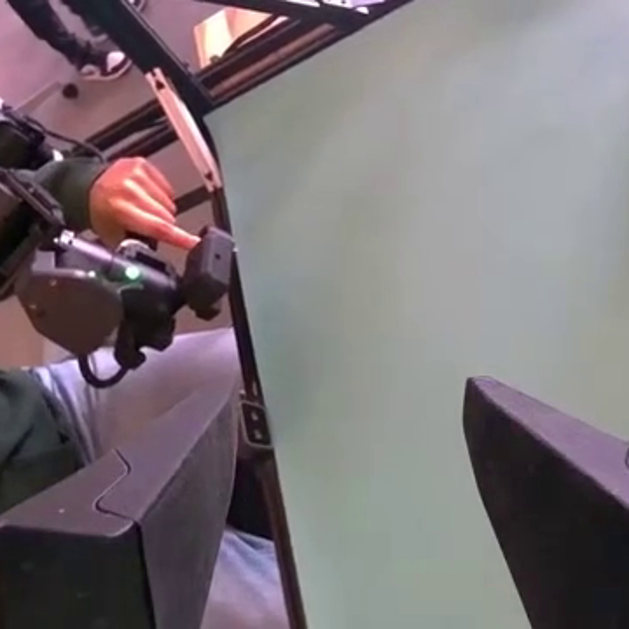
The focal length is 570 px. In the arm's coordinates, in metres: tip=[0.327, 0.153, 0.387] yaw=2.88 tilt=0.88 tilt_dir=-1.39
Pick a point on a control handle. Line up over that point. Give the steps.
Control handle: pixel (133, 287)
Spot straight below the gripper: (564, 517)
Gap right in the image ~ -0.240 m
Gap up in the image ~ 0.150 m
Image right, in the arm's axes = (cos(yaw), sin(yaw)) = (cos(2.88), sin(2.88)) = (-0.966, 0.259)
Image up, in the arm's axes = (-sin(yaw), cos(yaw)) = (-0.259, -0.966)
Move = gap right * image right + gap up * image up = -0.240 * (-0.966, 0.259) + 0.150 * (-0.259, -0.966) = (0.193, -0.207) m
New position = tip + move = (0.327, 0.153) + (0.193, -0.207) = (0.520, -0.054) m
Distance to move = sqrt(0.193**2 + (-0.207)**2) = 0.283 m
Lined up before moving (within 0.02 m)? 0.283 >= 0.02, so no
